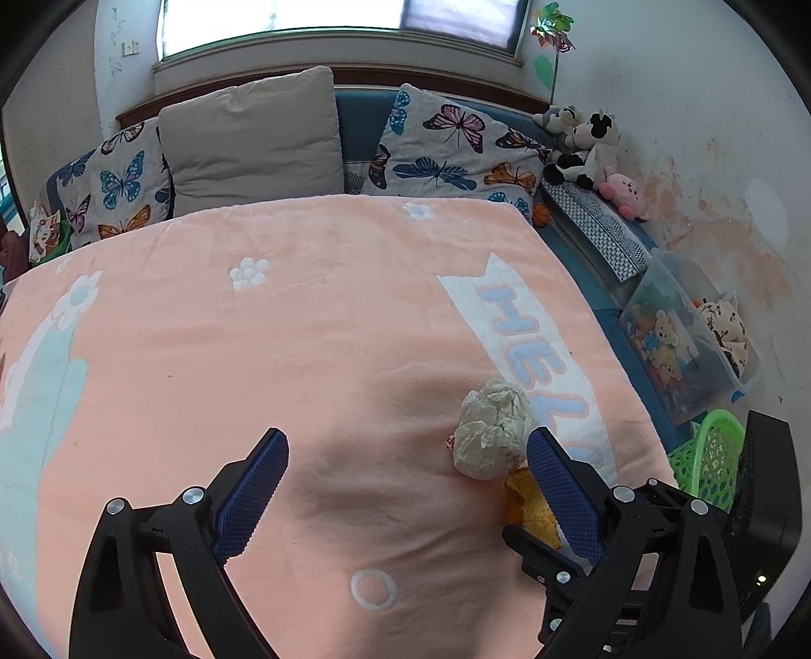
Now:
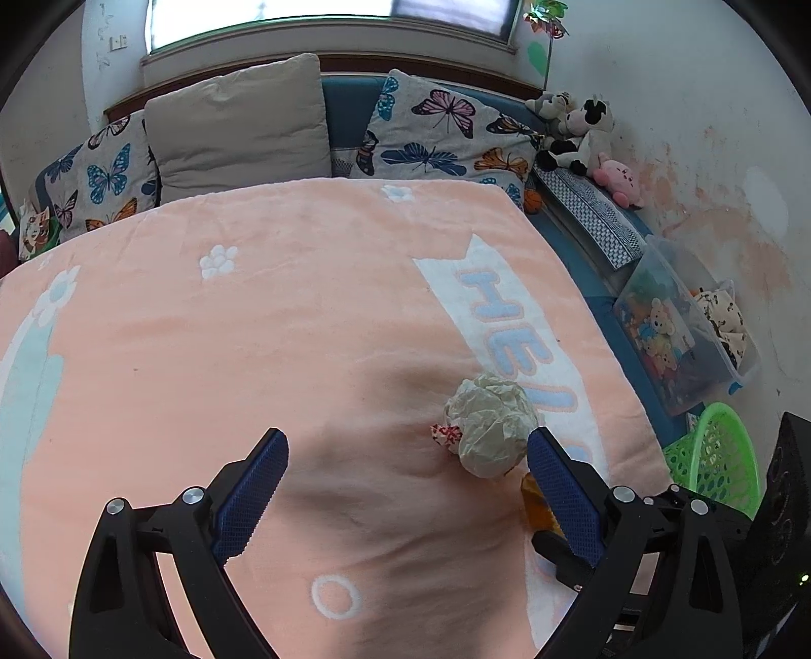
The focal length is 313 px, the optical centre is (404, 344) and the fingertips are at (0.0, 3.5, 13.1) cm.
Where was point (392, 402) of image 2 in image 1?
[422, 409]
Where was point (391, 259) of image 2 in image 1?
[417, 276]
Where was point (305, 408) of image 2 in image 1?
[342, 415]
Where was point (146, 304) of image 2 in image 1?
[177, 312]
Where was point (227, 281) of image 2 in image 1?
[259, 293]
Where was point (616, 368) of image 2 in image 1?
[623, 378]
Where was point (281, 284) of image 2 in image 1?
[314, 297]
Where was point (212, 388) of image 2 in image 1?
[249, 396]
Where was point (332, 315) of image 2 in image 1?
[366, 328]
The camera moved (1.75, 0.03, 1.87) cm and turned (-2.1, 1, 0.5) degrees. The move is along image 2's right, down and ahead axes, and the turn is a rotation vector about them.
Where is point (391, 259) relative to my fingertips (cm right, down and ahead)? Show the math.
Same point in image 1: (417, 276)
Lens distortion: small
With the camera's turn undone = (417, 276) rotated by (2.1, -1, -0.5) degrees = (411, 264)
Shift in x = 411 - 391 = 20 px
Pixels from centre = 411 - 404 = 7 px
Depth = (focal length * move right - pixels from centre * move ahead) / shift = (313 * 1.75 - 7 * 1.87) / 20 = (547.75 - 13.09) / 20 = 534.66 / 20 = 26.7 cm
Right of the camera: about -1.2 cm
Down from the camera: about -7.5 cm
From the fingertips = (right, down, depth) - fingertips = (-1.2, -7.5, 26.7) - (0.0, 3.5, 13.1) = (-1.2, -11.0, 13.6) cm
Between the fingers? no
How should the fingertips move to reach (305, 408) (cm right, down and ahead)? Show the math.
Same point in image 1: (342, 415)
Lens distortion: too large to triangulate
Estimated depth: about 18.2 cm
Right of the camera: about -6.1 cm
Down from the camera: about 3.9 cm
From the fingertips = (right, down, depth) - fingertips = (-6.1, 3.9, 18.2) - (0.0, 3.5, 13.1) = (-6.1, 0.4, 5.1) cm
Between the fingers? no
